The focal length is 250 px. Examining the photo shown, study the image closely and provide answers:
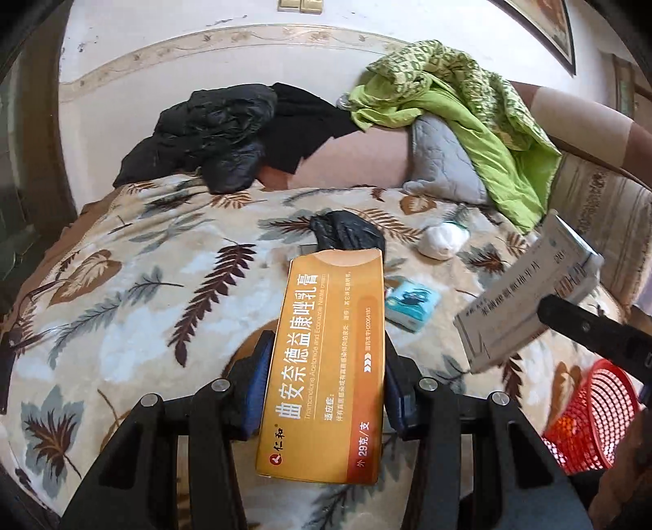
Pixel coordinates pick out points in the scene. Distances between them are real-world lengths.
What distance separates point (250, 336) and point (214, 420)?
0.640 ft

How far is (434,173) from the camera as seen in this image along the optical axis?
610mm

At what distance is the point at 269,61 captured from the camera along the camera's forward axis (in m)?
0.66

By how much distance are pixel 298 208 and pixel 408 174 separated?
42.5cm

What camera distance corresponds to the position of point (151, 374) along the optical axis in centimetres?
18.7

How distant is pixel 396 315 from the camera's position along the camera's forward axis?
26.8 centimetres

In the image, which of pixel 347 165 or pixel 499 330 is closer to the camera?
pixel 499 330

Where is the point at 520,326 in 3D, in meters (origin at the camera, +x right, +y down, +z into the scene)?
(0.131, 0.037, 0.127)

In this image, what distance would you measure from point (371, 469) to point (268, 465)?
0.118ft

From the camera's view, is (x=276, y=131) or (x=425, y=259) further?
(x=276, y=131)

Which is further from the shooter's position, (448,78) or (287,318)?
(448,78)

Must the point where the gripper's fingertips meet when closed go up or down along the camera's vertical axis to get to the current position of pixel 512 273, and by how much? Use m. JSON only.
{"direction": "up", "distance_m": 0.033}

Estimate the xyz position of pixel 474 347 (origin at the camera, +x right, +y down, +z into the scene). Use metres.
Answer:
(0.109, 0.055, 0.153)

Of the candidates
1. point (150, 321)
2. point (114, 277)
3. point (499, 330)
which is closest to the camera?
point (499, 330)

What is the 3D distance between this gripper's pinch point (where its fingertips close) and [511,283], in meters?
0.14

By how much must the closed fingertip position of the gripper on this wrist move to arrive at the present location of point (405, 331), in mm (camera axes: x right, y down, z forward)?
(90, 31, 133)

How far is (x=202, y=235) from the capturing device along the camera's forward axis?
1.219ft

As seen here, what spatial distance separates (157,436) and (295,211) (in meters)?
0.49

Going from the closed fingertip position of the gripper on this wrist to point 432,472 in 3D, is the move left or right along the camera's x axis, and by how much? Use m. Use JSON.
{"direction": "right", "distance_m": 0.026}

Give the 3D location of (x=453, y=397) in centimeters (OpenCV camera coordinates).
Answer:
(4.2, 4.1, 6.7)

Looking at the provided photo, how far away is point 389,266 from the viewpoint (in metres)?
0.37

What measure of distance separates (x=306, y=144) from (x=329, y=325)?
65.9cm

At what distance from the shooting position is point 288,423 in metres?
0.08

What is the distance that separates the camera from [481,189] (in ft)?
1.97

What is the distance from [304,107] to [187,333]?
71.3cm

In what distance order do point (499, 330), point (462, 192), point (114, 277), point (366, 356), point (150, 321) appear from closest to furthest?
point (366, 356), point (499, 330), point (150, 321), point (114, 277), point (462, 192)

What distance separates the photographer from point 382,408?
0.258ft
